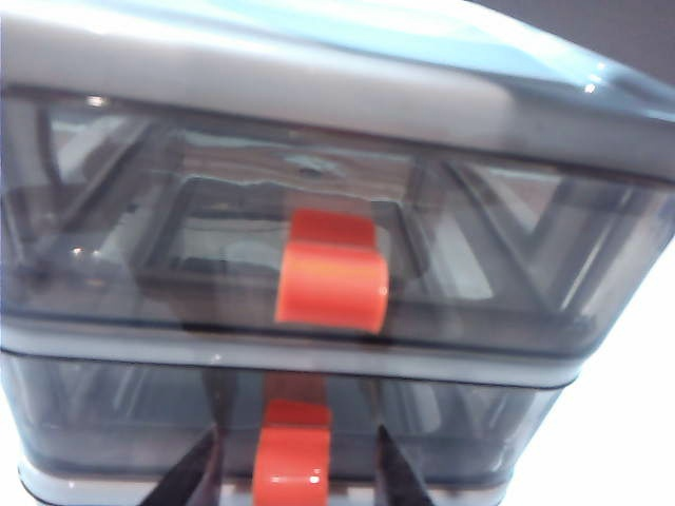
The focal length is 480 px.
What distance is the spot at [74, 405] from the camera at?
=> 10 centimeters
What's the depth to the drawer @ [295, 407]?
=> 10 centimeters
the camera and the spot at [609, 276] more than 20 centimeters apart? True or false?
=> false
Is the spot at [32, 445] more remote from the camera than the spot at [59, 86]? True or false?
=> true
